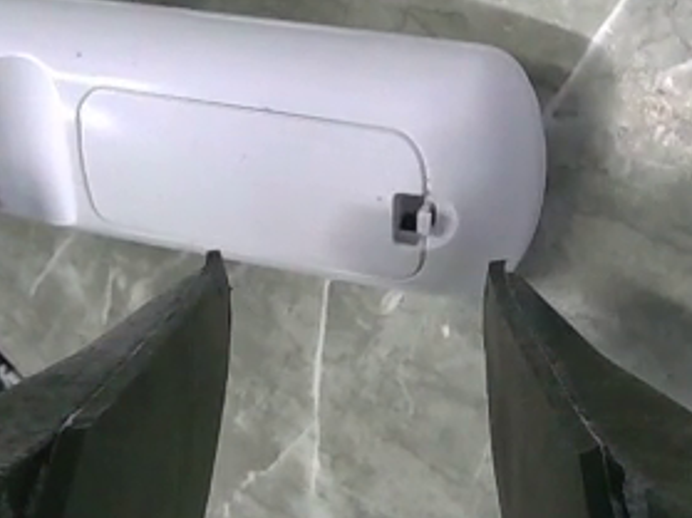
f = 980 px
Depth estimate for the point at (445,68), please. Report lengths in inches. Approximately 5.9 in.
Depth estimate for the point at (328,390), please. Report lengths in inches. Approximately 8.5 in.
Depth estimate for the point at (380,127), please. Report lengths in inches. Approximately 5.9 in.
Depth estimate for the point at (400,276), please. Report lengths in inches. Approximately 6.3 in.
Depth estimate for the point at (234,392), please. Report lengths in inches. Approximately 9.6 in.
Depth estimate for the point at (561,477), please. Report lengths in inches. Approximately 3.3 in.
